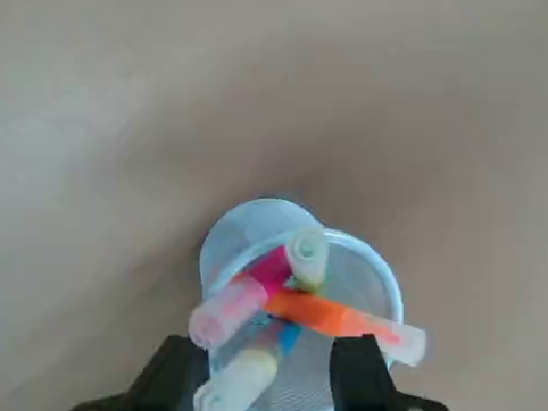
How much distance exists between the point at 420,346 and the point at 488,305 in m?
0.17

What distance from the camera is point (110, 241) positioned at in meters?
0.25

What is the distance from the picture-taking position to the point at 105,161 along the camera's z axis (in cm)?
24.4

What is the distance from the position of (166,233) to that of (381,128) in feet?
0.47

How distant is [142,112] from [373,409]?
197 mm

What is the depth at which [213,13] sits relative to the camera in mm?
241

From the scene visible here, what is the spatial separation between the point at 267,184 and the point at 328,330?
0.10m

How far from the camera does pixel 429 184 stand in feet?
0.94

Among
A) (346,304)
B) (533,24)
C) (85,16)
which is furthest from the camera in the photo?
(533,24)

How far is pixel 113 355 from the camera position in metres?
0.27

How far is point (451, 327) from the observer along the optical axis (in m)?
0.31

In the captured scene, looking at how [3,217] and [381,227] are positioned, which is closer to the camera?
[3,217]

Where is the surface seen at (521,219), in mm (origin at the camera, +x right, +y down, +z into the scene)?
(178, 10, 305)

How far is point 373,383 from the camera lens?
0.11 meters

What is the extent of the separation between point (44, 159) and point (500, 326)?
324 millimetres

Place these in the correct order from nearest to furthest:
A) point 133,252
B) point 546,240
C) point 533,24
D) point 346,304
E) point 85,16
point 346,304 < point 85,16 < point 133,252 < point 533,24 < point 546,240

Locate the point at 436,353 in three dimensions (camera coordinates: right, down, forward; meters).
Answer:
(0.119, 0.109, 0.312)

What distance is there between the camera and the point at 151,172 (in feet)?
0.82

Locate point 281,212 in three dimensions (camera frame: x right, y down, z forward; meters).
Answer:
(0.005, 0.004, 0.252)

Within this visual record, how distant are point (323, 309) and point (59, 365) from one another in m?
0.16

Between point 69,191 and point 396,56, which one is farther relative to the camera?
point 396,56

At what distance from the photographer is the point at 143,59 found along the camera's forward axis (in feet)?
0.78

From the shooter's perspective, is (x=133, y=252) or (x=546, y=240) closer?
(x=133, y=252)
